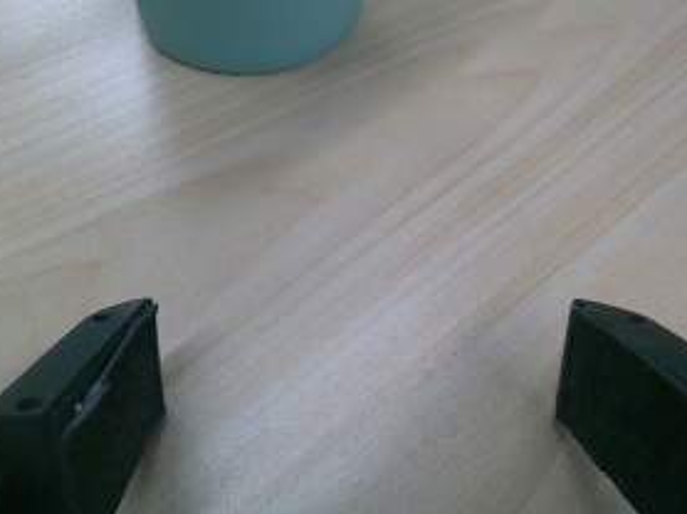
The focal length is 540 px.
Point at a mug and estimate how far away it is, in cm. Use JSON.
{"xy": [223, 35], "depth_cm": 13.8}
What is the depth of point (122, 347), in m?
0.078
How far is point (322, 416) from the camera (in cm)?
10.4
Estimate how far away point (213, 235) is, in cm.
12.4
